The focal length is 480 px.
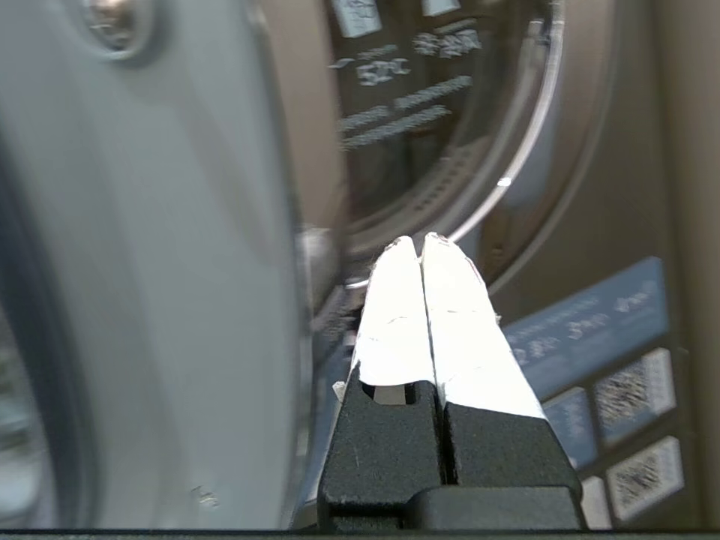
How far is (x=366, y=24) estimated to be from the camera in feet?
1.252

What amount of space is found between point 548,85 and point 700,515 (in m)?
0.643

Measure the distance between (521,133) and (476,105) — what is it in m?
0.049

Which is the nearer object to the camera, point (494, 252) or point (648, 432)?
point (494, 252)

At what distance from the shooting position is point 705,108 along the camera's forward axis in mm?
469

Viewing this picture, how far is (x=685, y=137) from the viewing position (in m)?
0.488

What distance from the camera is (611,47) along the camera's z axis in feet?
1.450

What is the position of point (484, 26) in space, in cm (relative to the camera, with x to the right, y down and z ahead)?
(10.5, -20.5, 40.6)

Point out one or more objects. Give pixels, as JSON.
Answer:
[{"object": "dryer door", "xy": [197, 224]}]

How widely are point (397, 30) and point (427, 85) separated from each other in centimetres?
4.9

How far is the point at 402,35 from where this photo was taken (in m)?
0.391

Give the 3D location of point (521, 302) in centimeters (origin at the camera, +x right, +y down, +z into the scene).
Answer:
(15.9, 3.2, 47.4)

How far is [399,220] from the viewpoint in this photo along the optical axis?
43.0 centimetres

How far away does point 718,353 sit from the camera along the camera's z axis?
0.613 m

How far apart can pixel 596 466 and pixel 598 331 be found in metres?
0.174

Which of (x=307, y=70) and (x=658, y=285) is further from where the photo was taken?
(x=658, y=285)

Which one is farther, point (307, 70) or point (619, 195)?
point (619, 195)

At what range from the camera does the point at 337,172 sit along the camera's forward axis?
40.6 cm
